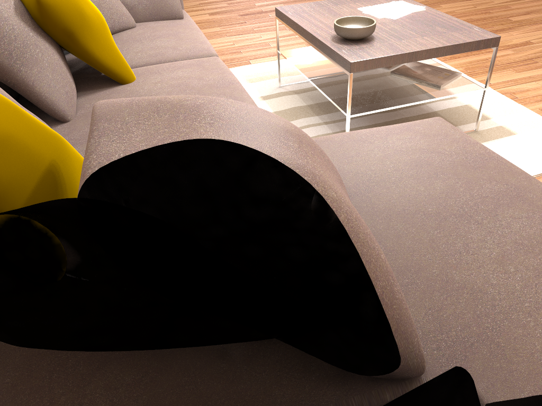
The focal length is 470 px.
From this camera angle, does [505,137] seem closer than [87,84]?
No

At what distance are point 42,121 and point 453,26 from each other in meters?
2.15

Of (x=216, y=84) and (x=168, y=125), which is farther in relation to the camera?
(x=216, y=84)

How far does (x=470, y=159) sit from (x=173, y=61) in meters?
1.57

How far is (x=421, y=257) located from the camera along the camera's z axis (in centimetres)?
112

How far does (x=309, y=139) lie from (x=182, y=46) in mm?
1624

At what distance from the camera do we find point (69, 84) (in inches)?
76.0

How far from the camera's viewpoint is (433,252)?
113 centimetres

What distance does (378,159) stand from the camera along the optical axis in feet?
4.86

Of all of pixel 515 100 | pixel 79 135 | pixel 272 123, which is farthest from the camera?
pixel 515 100

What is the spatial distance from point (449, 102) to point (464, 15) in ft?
6.80

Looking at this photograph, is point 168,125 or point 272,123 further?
point 272,123

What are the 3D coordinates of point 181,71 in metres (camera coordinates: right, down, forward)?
(-0.42, -0.62, 2.21)

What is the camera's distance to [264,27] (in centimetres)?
460

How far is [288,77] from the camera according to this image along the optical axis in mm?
3537

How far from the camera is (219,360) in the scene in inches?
36.9

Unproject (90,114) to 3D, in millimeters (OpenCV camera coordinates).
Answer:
(-723, -353, 1882)

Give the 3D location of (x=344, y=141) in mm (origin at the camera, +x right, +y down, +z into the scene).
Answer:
(255, -211, 1620)

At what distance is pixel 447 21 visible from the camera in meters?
2.66

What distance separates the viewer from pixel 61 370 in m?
0.93

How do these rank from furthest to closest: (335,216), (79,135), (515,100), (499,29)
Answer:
(499,29)
(515,100)
(79,135)
(335,216)

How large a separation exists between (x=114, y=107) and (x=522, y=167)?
2129mm

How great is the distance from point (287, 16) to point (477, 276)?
90.2 inches
